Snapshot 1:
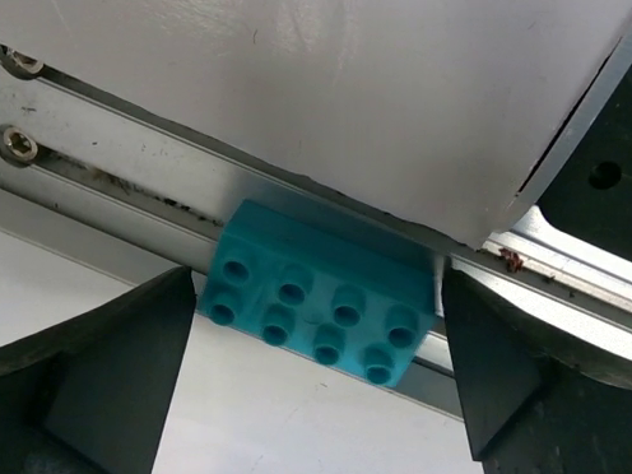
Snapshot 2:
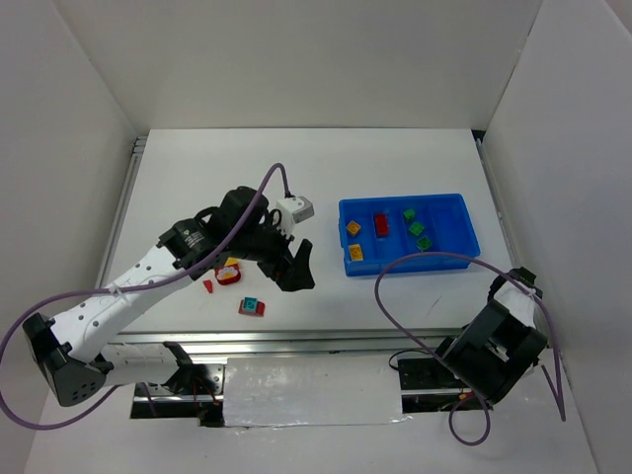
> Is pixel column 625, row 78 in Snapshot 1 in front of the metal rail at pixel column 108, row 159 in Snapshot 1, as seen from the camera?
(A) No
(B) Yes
(B)
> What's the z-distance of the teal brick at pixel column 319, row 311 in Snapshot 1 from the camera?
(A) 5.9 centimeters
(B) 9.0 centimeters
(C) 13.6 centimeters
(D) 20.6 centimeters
(C)
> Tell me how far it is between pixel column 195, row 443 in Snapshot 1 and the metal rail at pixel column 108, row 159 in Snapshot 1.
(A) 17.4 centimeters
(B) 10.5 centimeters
(B)
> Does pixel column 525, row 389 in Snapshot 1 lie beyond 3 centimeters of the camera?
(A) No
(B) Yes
(B)
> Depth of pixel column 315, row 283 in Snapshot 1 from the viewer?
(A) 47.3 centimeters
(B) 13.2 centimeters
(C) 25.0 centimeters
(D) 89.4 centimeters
(B)
